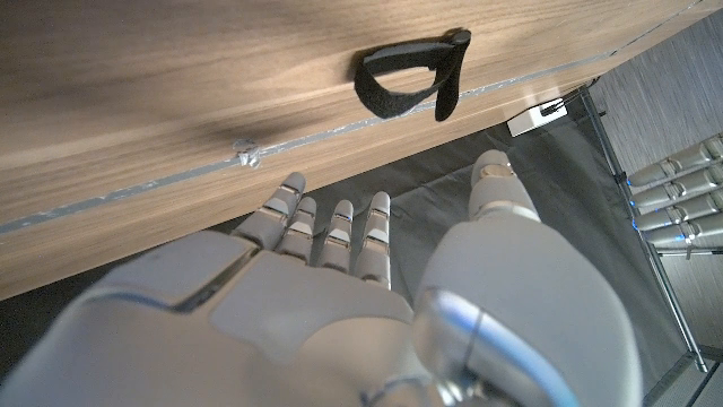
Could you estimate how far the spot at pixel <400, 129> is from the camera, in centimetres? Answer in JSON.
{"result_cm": 35.3}
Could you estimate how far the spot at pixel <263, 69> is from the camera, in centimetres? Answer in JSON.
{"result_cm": 13.5}
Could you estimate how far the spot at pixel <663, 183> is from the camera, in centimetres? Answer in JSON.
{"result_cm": 23.9}
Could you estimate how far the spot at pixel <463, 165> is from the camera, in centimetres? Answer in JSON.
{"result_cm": 64.1}
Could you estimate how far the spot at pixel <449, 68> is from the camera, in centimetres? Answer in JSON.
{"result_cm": 18.1}
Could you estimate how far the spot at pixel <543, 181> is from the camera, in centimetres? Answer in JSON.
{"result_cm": 71.5}
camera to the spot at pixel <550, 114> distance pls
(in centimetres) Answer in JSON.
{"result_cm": 67.5}
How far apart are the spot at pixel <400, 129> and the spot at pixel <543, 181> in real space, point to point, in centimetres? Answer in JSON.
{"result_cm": 58.5}
